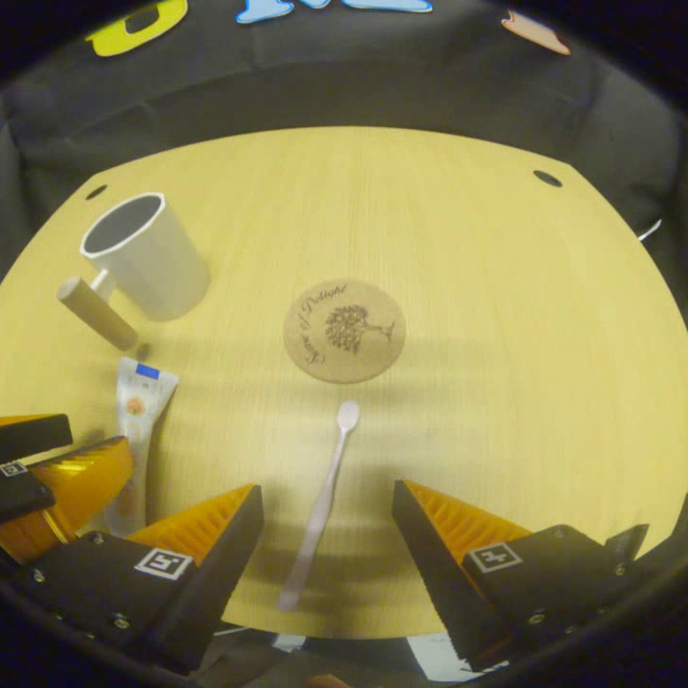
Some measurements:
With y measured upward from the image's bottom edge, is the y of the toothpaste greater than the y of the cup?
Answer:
No.
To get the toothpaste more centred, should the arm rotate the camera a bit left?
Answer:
Yes.
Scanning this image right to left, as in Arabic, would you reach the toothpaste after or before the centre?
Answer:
After.
